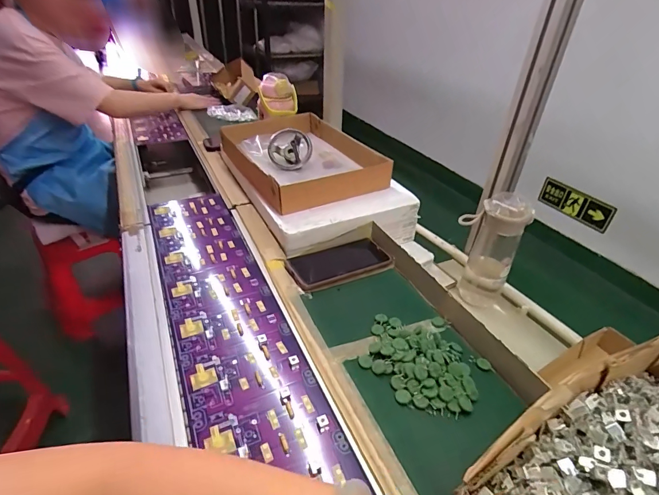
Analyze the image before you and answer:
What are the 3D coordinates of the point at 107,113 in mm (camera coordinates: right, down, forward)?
(-709, -426, 1193)

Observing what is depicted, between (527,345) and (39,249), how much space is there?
1920mm

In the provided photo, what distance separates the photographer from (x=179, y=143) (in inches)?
44.67

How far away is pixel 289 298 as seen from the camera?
1.781 feet

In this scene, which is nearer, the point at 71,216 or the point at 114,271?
the point at 71,216

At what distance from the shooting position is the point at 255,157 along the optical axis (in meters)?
0.885

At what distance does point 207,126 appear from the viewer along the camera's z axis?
1407 mm

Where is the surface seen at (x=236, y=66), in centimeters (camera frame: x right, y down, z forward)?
(-36.1, -69.5, 143.9)

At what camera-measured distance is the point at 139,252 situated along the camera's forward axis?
62.7cm

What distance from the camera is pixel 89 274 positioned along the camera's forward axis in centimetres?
172.6

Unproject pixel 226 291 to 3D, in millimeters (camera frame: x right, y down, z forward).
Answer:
(-155, 66, 564)

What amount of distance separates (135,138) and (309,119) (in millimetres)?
582

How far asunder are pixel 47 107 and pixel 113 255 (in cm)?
79.9

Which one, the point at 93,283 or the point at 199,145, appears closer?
the point at 199,145

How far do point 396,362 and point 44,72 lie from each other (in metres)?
1.300

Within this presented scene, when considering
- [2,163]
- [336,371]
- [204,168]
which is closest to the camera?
[336,371]

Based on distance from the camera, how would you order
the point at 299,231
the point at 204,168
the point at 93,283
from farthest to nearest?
the point at 93,283 → the point at 204,168 → the point at 299,231

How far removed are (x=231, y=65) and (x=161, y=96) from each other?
0.317m

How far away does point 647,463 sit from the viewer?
29.2 centimetres

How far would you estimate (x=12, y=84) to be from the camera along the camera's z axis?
1142 mm

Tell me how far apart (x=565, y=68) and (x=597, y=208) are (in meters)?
0.704

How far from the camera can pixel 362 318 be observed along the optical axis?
585 mm

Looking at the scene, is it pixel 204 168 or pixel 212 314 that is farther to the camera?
pixel 204 168
